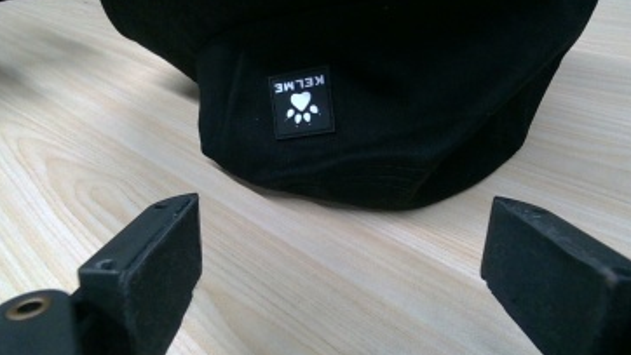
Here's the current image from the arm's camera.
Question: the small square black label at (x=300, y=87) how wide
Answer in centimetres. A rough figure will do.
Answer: 3 cm, roughly.

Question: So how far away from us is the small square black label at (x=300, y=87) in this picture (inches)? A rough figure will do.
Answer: It's about 7 in away.

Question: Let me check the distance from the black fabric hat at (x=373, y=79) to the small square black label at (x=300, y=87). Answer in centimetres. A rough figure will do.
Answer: Roughly 3 cm in a straight line.

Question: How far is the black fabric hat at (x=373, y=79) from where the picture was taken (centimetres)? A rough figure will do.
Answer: Its depth is about 17 cm.

